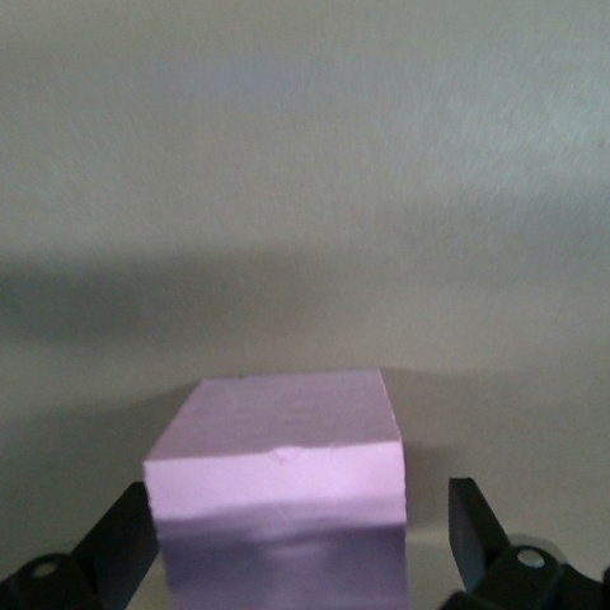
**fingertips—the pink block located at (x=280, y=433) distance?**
About 4.5 cm

